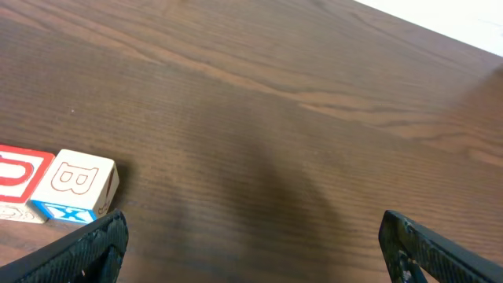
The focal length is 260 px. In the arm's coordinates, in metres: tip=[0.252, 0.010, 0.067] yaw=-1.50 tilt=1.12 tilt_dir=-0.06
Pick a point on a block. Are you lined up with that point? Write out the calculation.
Block: pixel (72, 196)
Spot straight below the gripper: (214, 275)
Offset right in the picture ≈ -0.082 m
Offset up in the picture ≈ 0.027 m
Picture right, in the arm's axes = (cos(yaw), sin(yaw)) = (cos(-1.50), sin(-1.50)) = (0.071, -0.997)
Picture up, in the arm's axes = (-sin(yaw), cos(yaw)) = (0.997, 0.071)
Move = offset right × picture right + offset up × picture up = -0.082 × (0.071, -0.997) + 0.027 × (0.997, 0.071) = (0.021, 0.084) m
New position = tip + move = (0.252, 0.010) + (0.021, 0.084) = (0.273, 0.094) m
Length of the move = √(0.021² + 0.084²) = 0.087 m
Lined up (within 0.02 m)? 0.087 ≥ 0.02, so no
